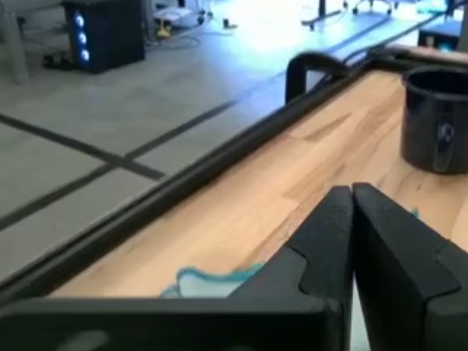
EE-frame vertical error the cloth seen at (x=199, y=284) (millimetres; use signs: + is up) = -159
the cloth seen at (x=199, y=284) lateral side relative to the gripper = left
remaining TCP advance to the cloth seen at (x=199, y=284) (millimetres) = 168
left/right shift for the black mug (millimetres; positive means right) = +121
